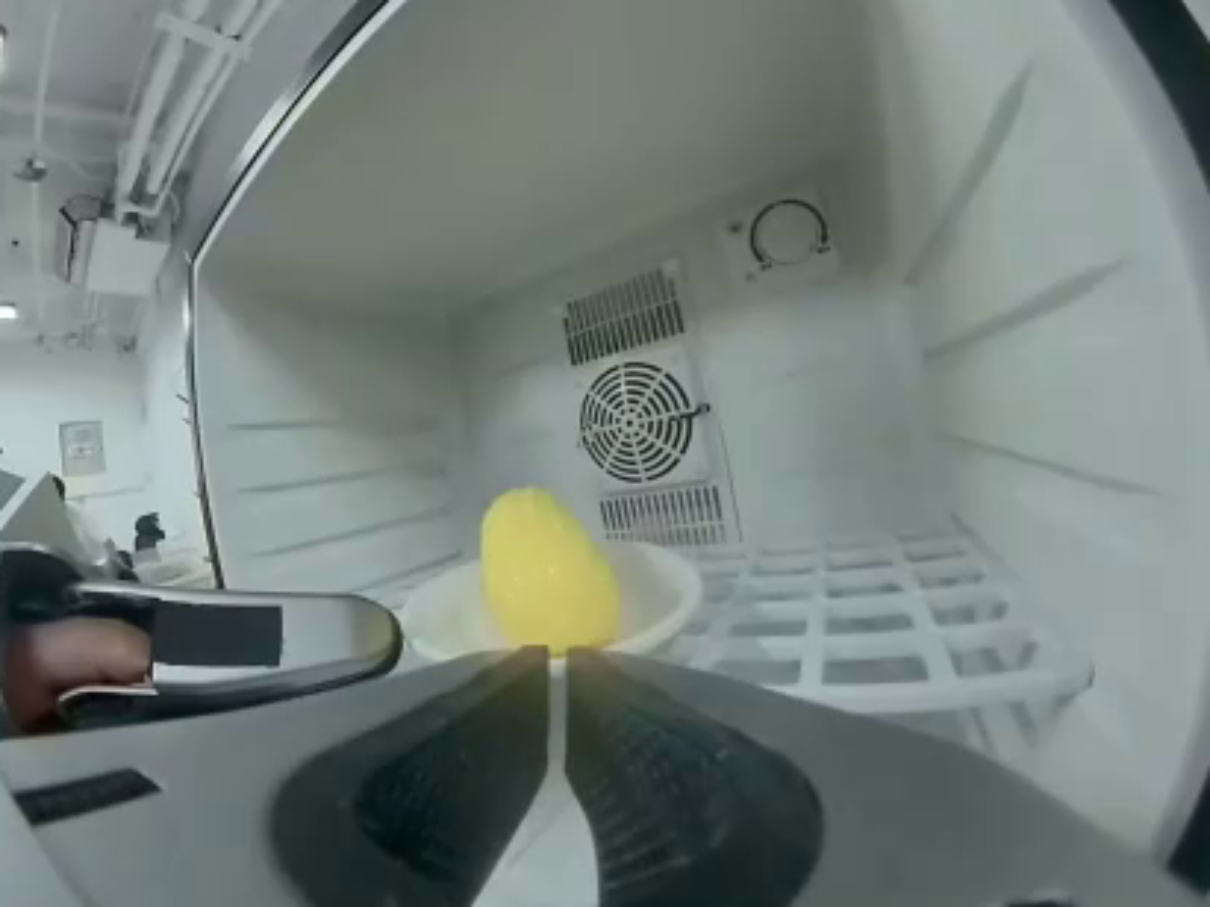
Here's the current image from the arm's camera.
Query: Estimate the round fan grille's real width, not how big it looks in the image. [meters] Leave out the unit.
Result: 0.077
